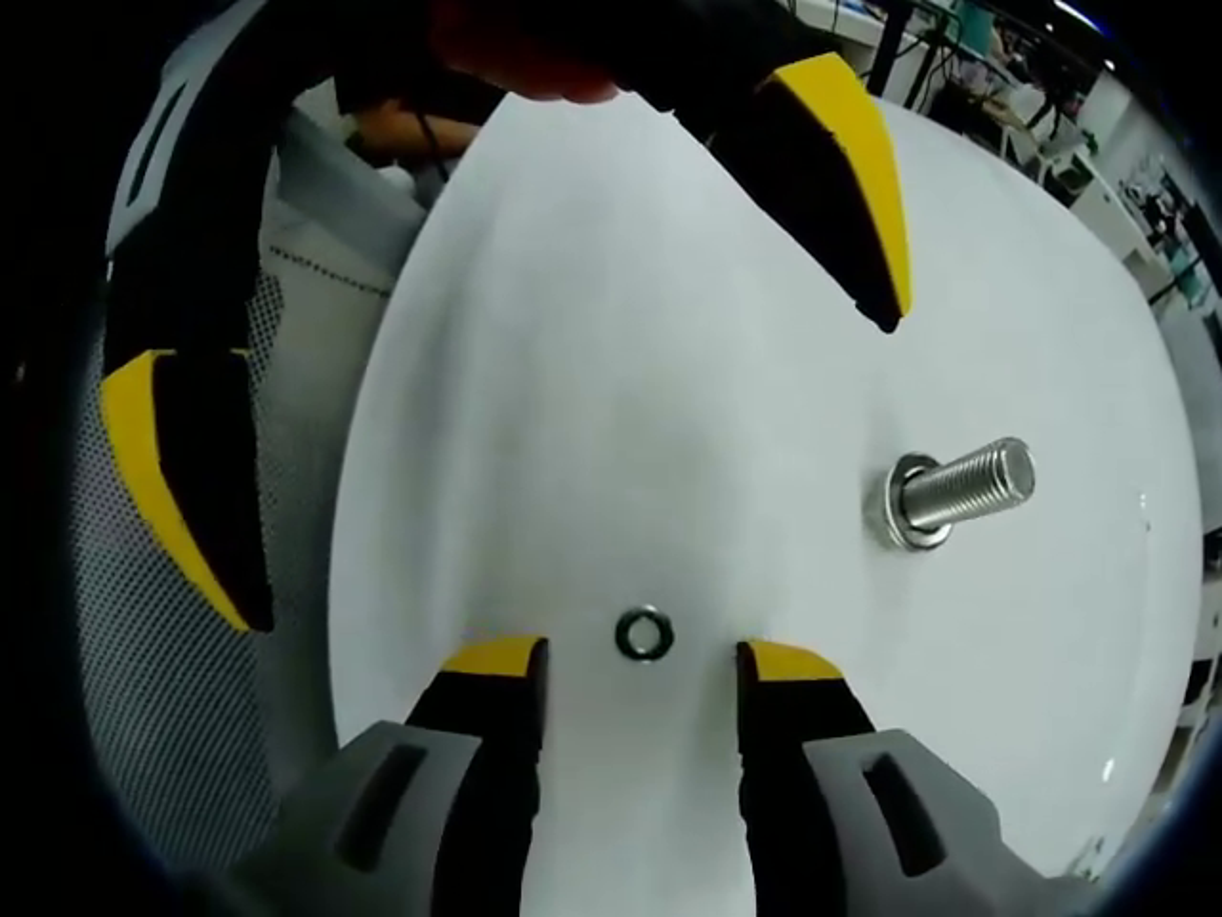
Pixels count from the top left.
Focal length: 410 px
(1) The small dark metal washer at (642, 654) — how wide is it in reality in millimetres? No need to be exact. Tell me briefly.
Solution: My estimate is 19 mm.
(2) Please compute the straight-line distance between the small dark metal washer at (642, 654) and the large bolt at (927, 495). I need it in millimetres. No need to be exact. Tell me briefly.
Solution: About 106 mm.
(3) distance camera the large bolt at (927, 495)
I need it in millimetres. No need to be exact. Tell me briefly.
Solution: It's 103 mm away.
